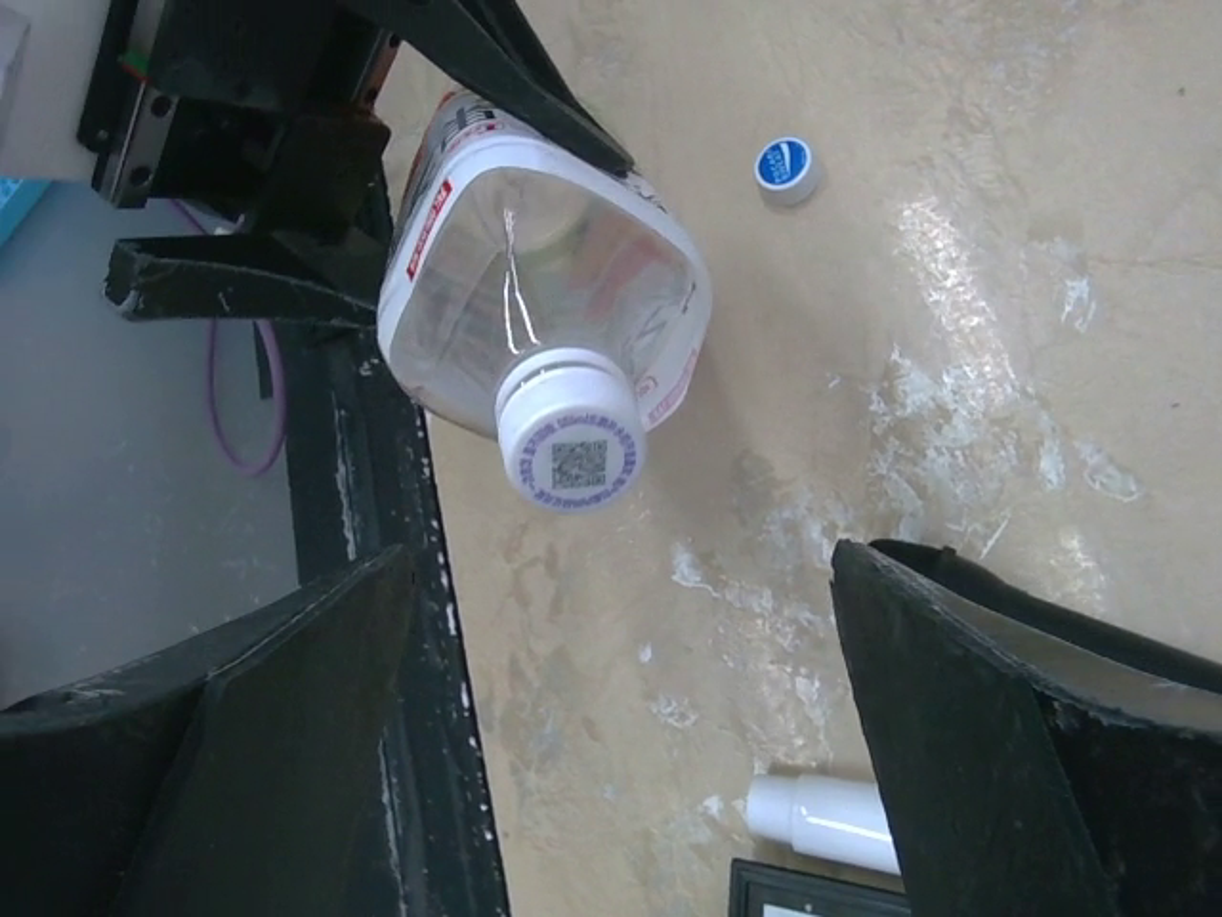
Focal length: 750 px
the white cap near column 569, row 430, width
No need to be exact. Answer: 3cm
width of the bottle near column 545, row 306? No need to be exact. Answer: 9cm
